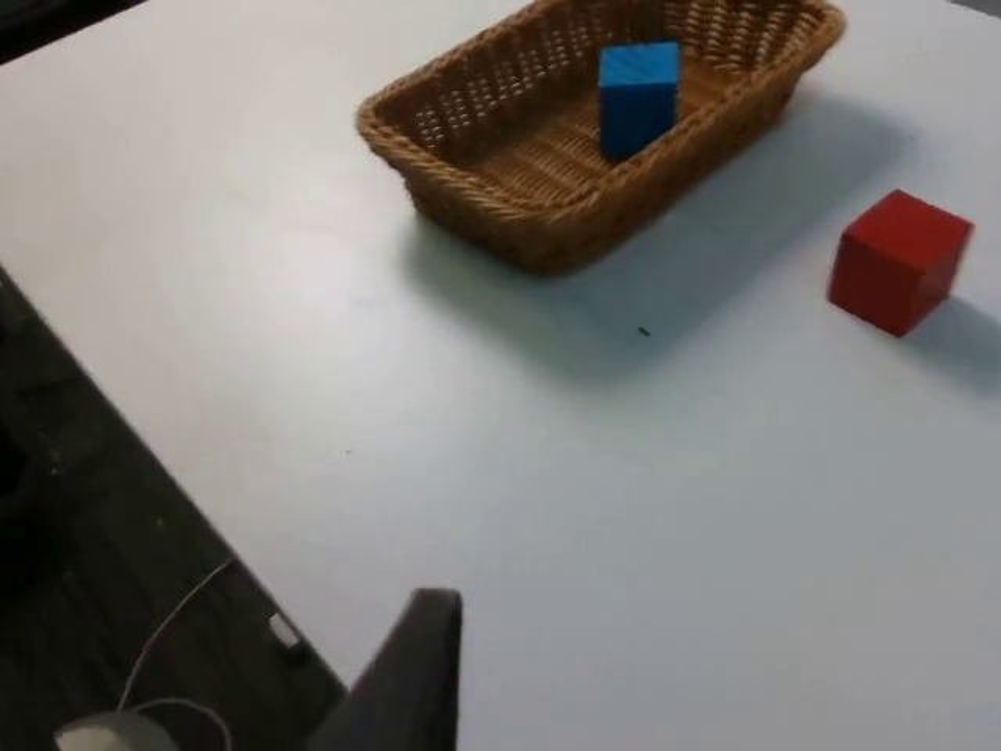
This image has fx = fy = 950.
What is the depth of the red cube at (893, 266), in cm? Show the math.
True span: about 6.8 cm
Opposite edges: (870, 321), (922, 202)
Span in the image = sqrt((922 - 870)^2 + (321 - 202)^2) = 130 px
Depth = focal length * true span / span in the image = 950 * 6.8 / 130 = 49.7 cm
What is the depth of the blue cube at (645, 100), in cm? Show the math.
True span: about 4.9 cm
Opposite edges: (599, 100), (676, 100)
Span in the image = 676 - 599 = 77 px
Depth = focal length * true span / span in the image = 950 * 4.9 / 77 = 60.5 cm
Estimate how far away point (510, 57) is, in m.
0.68
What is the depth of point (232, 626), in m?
1.39
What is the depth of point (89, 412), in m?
1.70
